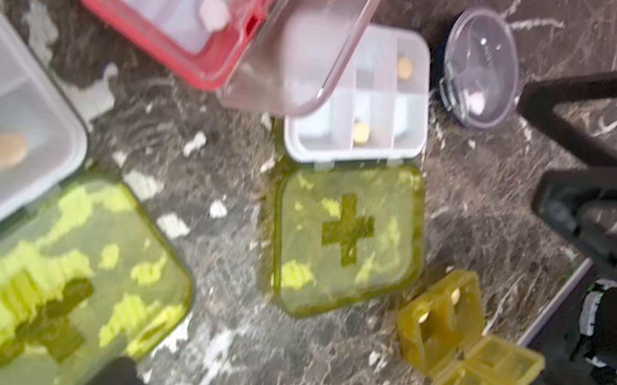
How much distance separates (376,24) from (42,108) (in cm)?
17.0

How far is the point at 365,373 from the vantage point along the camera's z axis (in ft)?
0.911

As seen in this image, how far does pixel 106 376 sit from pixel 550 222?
0.415 feet

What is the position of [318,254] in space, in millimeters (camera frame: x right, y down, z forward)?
(6, 30, 247)

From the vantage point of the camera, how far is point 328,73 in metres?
0.147

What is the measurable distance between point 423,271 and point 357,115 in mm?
119

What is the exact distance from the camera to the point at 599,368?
418mm

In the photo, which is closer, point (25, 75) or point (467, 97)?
point (25, 75)

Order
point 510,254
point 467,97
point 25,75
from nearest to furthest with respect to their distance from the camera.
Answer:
point 25,75
point 467,97
point 510,254

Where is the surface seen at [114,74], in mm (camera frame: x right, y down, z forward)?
(-77, -45, 182)

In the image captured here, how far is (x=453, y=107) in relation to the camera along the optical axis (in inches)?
10.55

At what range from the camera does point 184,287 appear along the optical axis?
0.210 metres

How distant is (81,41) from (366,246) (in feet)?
0.563

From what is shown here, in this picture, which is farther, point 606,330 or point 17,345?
point 606,330

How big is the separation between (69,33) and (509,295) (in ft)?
1.083

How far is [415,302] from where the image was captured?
0.917ft

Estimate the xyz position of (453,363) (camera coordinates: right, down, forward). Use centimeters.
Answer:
(8.8, 9.5, 28.3)

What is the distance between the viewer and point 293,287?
0.789 feet

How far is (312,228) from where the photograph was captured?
242 millimetres

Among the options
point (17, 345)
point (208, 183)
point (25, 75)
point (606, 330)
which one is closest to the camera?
point (25, 75)

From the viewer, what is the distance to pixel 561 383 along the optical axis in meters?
0.092

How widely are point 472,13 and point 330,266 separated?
0.547ft

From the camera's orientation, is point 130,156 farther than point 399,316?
No
